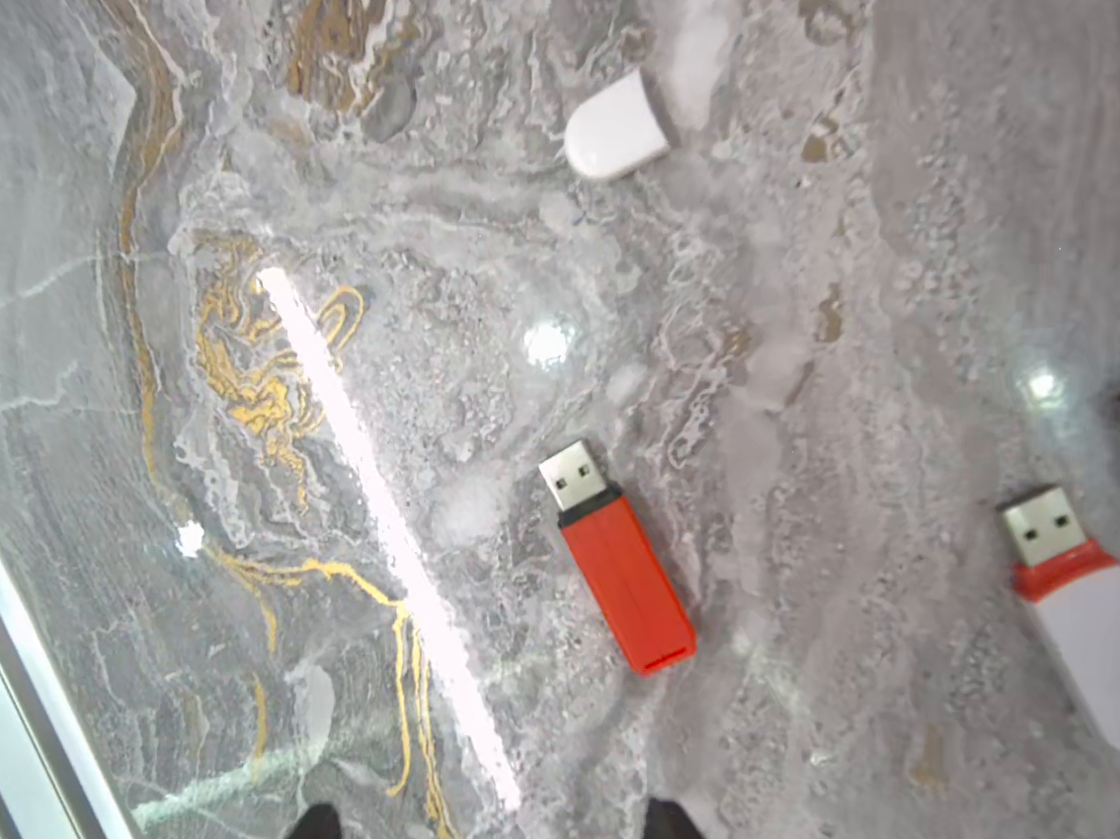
**Question:** Estimate the physical length of the orange-red usb drive located at (606,540) from the picture. Reply in plain English.
**Answer:** It measures roughly 52mm.

**Question:** How wide does the orange-red usb drive located at (606,540) measure? Reply in plain English.
**Answer:** That'd be about 16mm.

